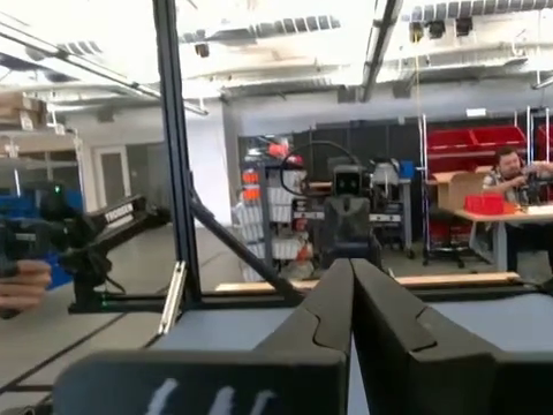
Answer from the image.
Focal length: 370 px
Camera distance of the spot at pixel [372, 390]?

The camera's distance to the spot at pixel [372, 390] comes out to 0.08 meters.

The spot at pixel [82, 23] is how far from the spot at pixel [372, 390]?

The estimated distance from the spot at pixel [82, 23] to the spot at pixel [372, 390] is 4.63 meters.

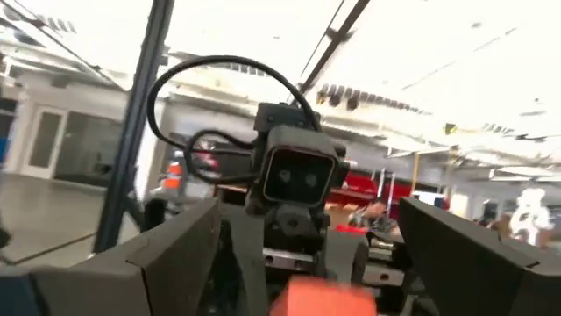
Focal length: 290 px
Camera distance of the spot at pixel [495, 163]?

The camera's distance to the spot at pixel [495, 163] comes out to 4.64 meters.

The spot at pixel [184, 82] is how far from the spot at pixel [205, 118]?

The estimated distance from the spot at pixel [184, 82] to the spot at pixel [205, 118] is 0.62 meters.

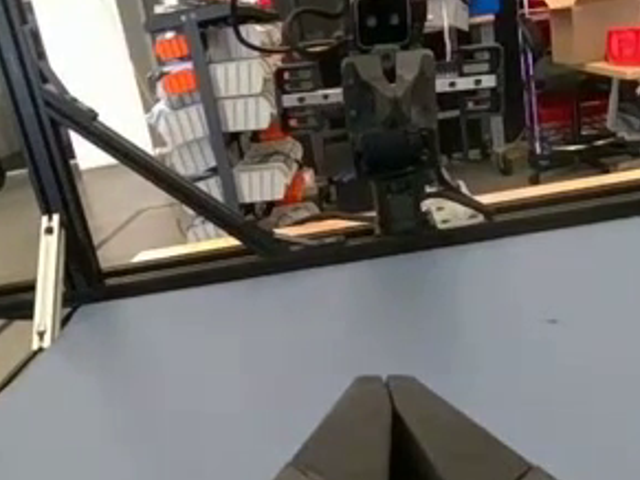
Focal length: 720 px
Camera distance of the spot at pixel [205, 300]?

The camera's distance to the spot at pixel [205, 300] comes out to 0.71 meters.

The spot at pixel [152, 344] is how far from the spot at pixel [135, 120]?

The estimated distance from the spot at pixel [152, 344] to the spot at pixel [135, 120] is 4.39 meters.

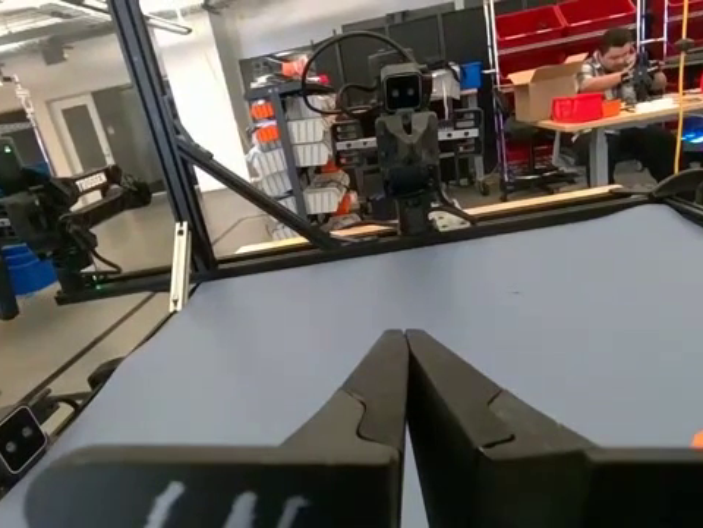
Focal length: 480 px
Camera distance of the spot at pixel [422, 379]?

The camera's distance to the spot at pixel [422, 379] comes out to 0.08 meters.

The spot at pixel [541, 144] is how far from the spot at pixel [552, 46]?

The estimated distance from the spot at pixel [541, 144] to the spot at pixel [552, 46] is 0.73 meters.

